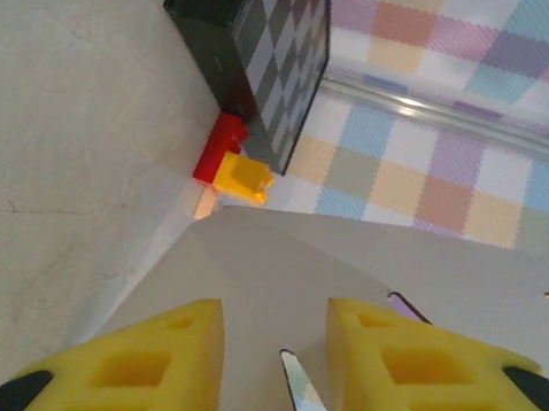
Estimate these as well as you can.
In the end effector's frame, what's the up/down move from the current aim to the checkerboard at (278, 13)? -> 0.019 meters up
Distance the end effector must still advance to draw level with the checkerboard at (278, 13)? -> 0.272 meters
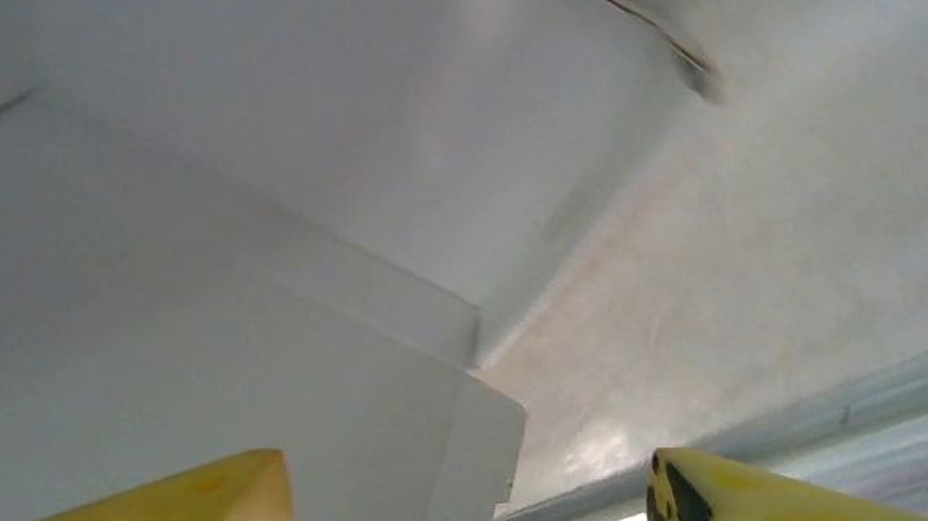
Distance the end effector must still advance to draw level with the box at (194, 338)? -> 0.100 meters
